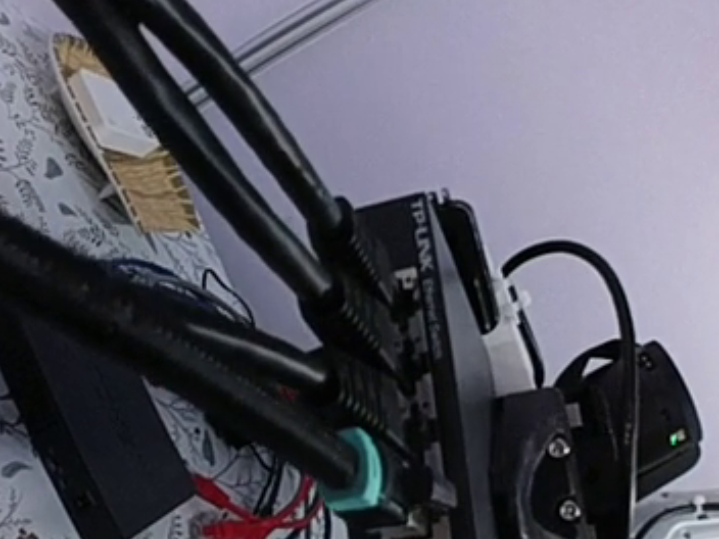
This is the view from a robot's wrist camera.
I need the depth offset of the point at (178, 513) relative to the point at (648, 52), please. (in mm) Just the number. -326
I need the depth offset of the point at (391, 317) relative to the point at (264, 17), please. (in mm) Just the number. -681
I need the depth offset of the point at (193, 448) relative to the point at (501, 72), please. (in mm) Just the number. -298
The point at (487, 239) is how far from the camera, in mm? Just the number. 778
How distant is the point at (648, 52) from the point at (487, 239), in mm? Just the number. 304
